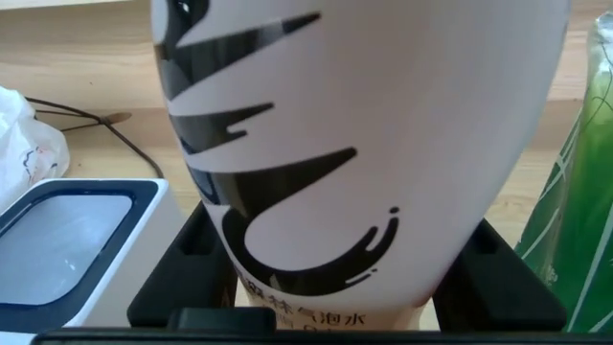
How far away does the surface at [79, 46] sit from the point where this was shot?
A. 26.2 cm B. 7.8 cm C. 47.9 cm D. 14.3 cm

C

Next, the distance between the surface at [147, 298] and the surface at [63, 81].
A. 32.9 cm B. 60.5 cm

B

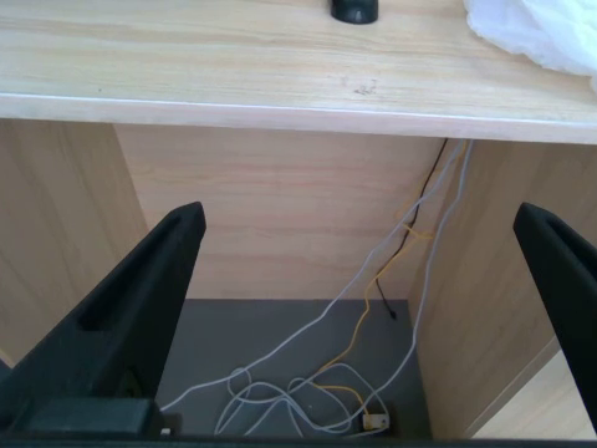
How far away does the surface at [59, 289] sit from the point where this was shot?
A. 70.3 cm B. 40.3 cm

A

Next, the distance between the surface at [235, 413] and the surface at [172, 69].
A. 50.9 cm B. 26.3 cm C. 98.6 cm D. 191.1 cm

C

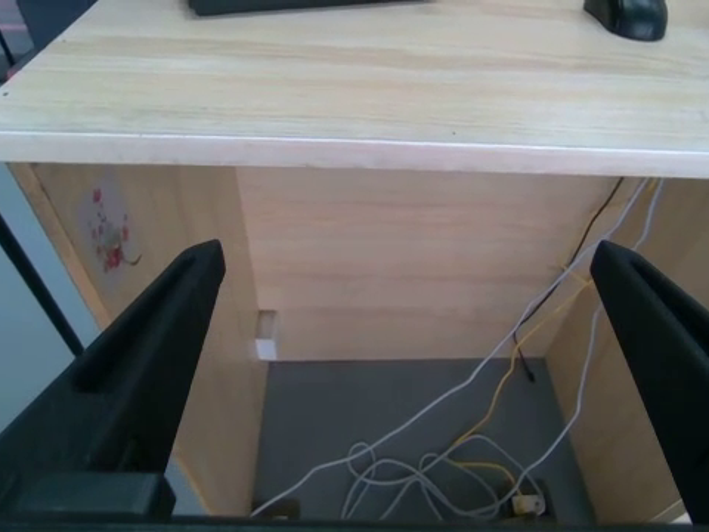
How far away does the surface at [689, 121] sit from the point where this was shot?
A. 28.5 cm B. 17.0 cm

A

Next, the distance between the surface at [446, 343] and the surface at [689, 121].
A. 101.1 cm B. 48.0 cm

A

